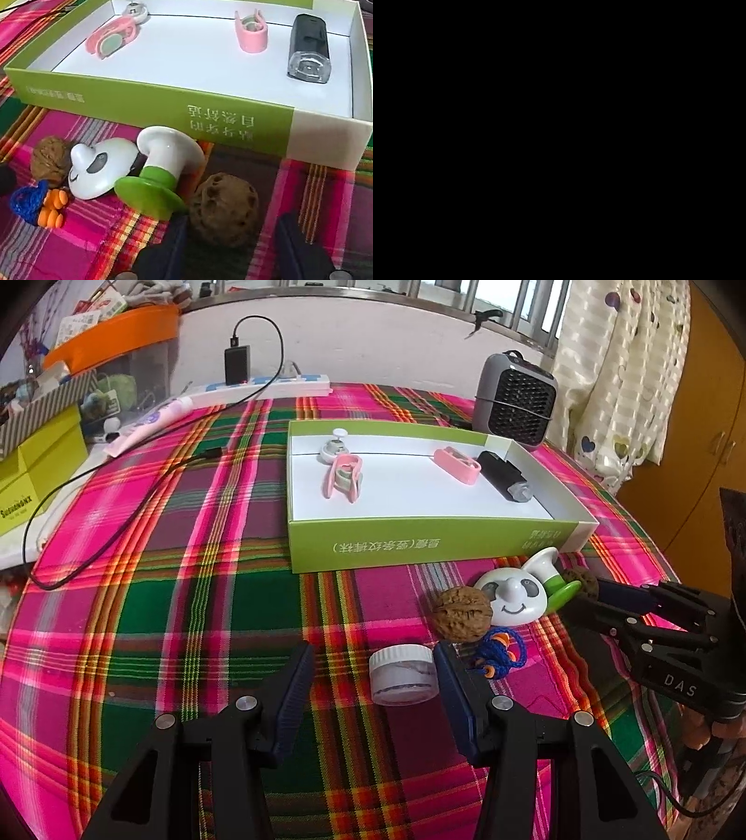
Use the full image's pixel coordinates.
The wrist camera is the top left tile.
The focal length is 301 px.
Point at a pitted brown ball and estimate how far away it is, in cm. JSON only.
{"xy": [225, 209], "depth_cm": 11.3}
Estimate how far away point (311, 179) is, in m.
0.145
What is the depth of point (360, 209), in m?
0.134
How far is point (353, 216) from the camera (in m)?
0.132
